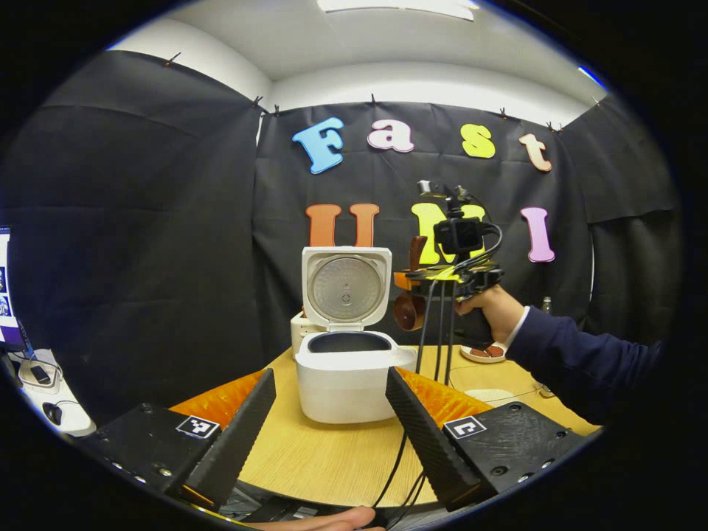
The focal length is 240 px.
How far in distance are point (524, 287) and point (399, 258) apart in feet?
2.129

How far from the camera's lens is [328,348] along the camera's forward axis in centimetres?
59.9

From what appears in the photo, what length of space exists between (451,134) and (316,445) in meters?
1.451

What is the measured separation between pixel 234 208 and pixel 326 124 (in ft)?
2.346

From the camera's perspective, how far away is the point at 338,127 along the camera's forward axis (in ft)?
3.473

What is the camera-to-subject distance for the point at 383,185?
3.388 ft

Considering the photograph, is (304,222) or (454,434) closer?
(454,434)

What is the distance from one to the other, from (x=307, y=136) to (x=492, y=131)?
102.7 centimetres

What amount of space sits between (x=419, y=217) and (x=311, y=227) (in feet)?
1.609

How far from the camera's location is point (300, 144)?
42.40 inches

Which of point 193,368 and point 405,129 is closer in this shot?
point 193,368

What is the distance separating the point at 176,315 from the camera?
2.182ft

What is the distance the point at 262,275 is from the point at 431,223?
0.831m

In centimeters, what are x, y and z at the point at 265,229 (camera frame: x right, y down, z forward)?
(-41.3, -19.4, 104.4)

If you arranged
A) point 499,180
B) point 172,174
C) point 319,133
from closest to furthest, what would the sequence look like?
point 172,174 → point 499,180 → point 319,133

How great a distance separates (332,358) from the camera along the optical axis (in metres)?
0.395

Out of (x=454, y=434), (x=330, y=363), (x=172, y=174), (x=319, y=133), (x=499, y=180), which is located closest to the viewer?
(x=454, y=434)

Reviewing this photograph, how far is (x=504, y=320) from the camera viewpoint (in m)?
0.268

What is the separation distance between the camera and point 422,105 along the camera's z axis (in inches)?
38.97

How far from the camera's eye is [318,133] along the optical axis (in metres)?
1.065

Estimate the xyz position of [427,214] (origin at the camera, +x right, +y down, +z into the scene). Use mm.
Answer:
(333, -259, 1008)

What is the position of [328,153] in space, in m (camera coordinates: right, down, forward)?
(-0.119, -0.640, 1.060)
